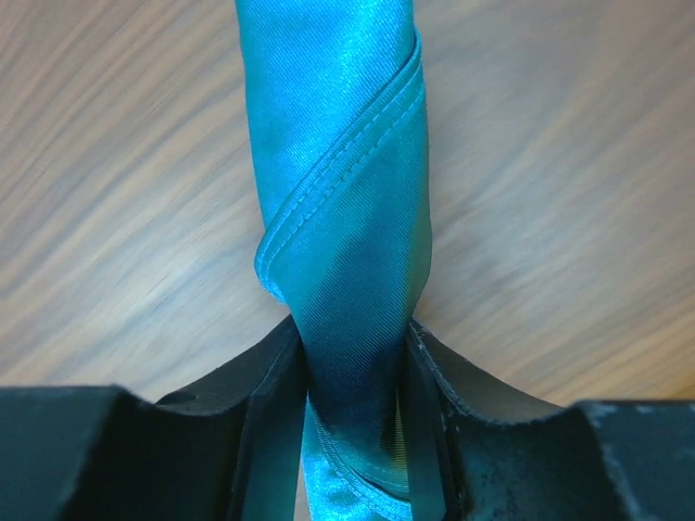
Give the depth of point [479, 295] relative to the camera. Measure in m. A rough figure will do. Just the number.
0.15
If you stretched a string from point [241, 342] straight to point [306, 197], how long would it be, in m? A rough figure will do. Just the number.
0.07
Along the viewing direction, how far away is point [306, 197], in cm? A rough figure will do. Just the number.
11
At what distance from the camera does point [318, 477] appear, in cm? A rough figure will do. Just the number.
14
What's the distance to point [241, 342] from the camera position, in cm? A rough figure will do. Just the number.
16
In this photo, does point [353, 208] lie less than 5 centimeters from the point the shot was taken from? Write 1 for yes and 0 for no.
0
